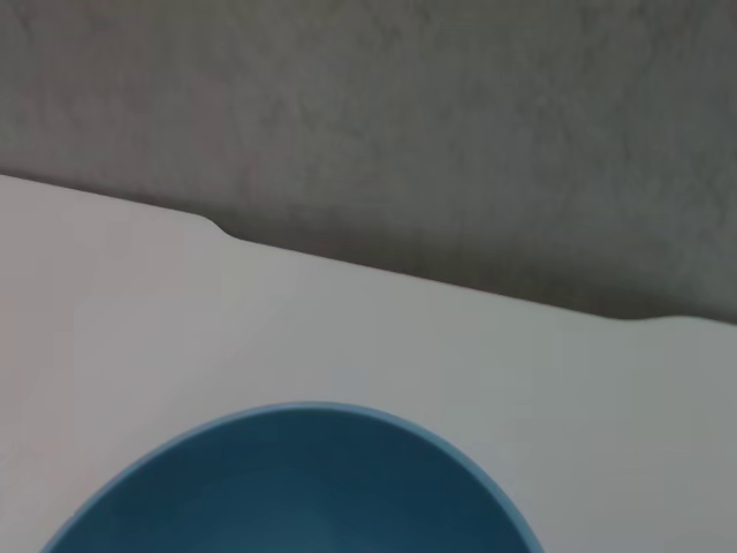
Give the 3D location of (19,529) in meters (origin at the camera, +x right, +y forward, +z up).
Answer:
(-0.177, 0.349, -0.125)

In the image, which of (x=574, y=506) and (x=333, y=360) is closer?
(x=574, y=506)

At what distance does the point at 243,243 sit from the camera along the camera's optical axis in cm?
58.2

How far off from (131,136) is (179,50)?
0.350ft

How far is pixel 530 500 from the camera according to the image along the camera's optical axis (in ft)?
1.201

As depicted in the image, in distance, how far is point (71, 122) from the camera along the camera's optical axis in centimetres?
64.6

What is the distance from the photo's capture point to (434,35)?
0.470 metres

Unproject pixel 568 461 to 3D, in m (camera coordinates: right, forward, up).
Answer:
(0.106, 0.388, -0.101)

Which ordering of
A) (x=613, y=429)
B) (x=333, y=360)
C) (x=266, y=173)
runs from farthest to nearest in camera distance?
(x=266, y=173), (x=333, y=360), (x=613, y=429)

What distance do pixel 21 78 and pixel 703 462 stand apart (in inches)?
24.82

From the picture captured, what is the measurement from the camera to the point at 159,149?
0.621 meters

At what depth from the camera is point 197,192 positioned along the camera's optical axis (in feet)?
2.064

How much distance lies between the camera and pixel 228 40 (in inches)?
21.10

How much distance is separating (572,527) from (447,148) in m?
0.272

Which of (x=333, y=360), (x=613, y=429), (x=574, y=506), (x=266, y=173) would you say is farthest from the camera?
(x=266, y=173)

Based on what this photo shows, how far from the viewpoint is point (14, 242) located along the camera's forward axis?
58.3 centimetres

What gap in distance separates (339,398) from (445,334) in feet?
0.310

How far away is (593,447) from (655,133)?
20.2cm

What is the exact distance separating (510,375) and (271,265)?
0.213m

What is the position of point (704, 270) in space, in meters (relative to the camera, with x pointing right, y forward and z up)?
(0.225, 0.484, 0.005)

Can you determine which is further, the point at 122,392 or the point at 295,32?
the point at 295,32

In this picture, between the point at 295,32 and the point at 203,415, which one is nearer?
the point at 203,415

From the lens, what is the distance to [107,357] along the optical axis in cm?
45.9
